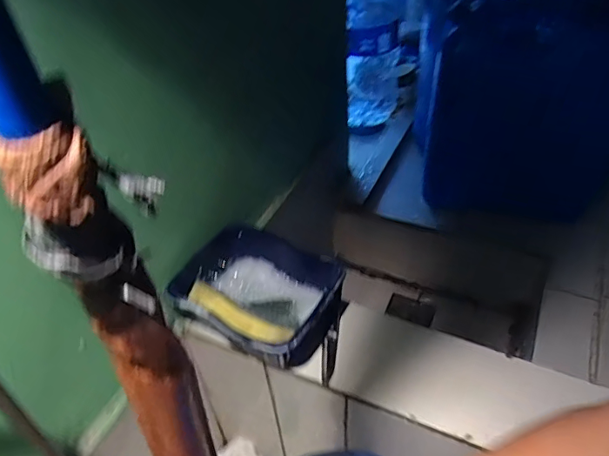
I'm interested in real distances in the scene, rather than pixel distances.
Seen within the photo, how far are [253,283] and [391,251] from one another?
54.5cm

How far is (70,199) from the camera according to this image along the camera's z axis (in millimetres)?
167

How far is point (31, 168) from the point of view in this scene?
158 millimetres

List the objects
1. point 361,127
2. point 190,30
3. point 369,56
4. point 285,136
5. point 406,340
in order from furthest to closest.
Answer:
1. point 361,127
2. point 369,56
3. point 285,136
4. point 190,30
5. point 406,340

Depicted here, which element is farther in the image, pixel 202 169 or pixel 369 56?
pixel 369 56

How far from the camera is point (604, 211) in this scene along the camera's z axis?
1.12 meters

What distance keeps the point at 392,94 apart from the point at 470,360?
97.1cm

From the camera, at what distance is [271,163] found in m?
1.06

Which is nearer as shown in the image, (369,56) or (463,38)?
(463,38)

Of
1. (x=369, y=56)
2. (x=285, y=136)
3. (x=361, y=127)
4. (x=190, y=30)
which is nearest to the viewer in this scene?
(x=190, y=30)

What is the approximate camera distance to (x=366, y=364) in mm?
624

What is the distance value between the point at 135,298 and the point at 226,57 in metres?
0.79

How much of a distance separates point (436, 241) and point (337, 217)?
23.0 centimetres

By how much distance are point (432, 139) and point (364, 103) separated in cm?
37.1

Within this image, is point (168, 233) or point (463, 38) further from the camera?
point (168, 233)

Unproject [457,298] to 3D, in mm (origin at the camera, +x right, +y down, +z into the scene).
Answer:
(369, 171, 1188)

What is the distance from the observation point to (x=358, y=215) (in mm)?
1129

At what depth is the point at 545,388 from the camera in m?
0.59

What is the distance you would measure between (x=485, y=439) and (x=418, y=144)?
79.5 centimetres

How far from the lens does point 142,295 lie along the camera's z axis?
203mm

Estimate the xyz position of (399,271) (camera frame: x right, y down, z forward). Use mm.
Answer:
(233, 106, 1205)

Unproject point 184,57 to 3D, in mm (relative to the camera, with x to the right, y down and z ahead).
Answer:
(-228, -323, 929)

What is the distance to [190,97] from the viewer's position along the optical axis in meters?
0.99
